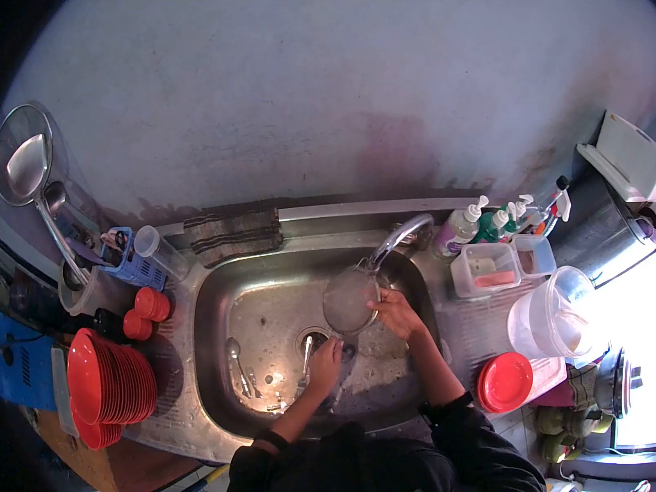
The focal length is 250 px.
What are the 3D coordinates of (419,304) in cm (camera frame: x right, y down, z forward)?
(22.8, 14.6, 58.8)

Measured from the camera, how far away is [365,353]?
0.615m

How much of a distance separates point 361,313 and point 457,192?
479 millimetres

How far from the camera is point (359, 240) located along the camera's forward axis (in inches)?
23.86

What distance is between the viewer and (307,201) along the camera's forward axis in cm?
65.1

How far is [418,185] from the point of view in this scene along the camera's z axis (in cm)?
63.8

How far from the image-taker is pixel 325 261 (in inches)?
26.75

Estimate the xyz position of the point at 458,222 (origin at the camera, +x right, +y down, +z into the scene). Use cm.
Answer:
(28.2, -5.3, 49.5)

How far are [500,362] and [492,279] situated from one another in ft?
0.653

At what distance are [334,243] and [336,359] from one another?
26.7cm

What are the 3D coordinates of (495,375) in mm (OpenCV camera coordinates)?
(367, 294, 418)

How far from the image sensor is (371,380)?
0.579 m

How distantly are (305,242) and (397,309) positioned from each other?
27.0 centimetres

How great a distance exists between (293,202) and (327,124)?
25.1 cm

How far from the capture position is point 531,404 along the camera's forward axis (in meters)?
0.807

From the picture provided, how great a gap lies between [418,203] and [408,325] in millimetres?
277

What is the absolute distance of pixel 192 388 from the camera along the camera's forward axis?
1.433 ft

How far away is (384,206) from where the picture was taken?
1.786ft
